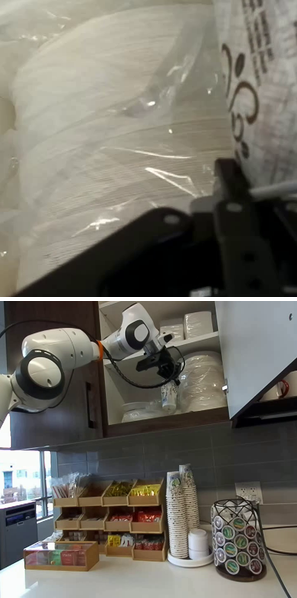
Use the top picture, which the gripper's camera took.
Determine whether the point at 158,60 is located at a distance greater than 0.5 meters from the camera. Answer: Nope.
